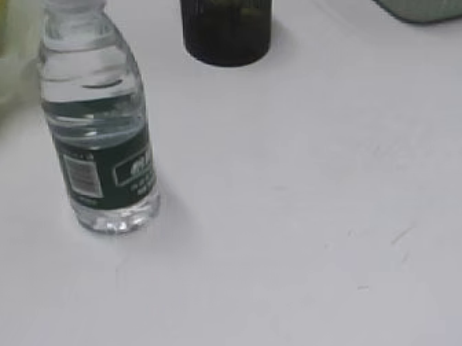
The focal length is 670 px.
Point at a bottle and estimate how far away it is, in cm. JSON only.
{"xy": [101, 131], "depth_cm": 39.1}
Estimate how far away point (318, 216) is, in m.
0.483
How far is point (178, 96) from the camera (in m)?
0.557
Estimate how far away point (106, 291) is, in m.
0.428
